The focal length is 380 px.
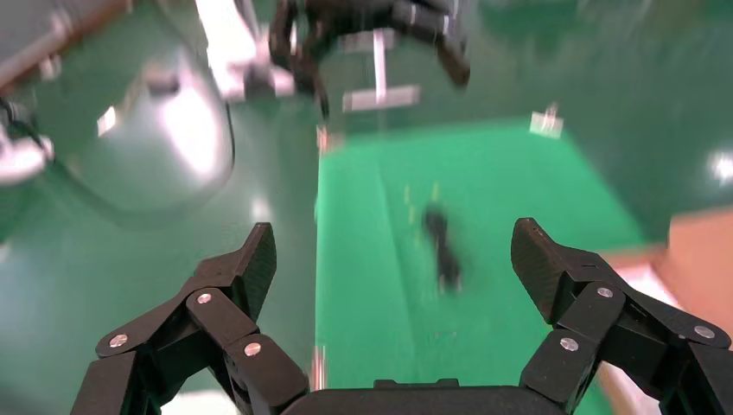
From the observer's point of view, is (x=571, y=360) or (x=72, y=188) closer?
(x=571, y=360)

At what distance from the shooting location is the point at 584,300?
9.5cm

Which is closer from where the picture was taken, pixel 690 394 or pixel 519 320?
pixel 690 394

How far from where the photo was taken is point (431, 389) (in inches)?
2.67

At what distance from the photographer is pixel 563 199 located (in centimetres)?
69.0

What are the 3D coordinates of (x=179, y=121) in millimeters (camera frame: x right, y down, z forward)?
(-541, -257, 1069)

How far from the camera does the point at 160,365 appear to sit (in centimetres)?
9.1

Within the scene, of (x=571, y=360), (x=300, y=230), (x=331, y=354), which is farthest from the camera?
(x=300, y=230)

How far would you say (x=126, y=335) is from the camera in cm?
8.9

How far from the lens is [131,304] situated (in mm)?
636

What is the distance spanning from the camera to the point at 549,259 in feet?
0.395

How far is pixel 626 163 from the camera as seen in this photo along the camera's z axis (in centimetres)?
85.0

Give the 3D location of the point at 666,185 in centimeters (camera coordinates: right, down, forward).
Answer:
(62.9, -5.6, 79.0)

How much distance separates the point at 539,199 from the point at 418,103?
520 mm

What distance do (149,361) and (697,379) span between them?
121 millimetres

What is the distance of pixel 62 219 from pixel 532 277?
97.2cm

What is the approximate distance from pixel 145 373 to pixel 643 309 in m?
0.123

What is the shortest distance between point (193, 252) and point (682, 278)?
82.3cm

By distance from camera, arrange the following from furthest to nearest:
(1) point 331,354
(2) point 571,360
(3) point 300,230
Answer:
1. (3) point 300,230
2. (1) point 331,354
3. (2) point 571,360

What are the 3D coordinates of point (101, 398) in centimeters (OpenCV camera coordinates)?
(-5.2, 3.6, 7.3)

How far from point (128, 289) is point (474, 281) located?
59.4 cm

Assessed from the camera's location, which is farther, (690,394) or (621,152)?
(621,152)

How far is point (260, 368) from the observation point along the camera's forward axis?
7.7 centimetres
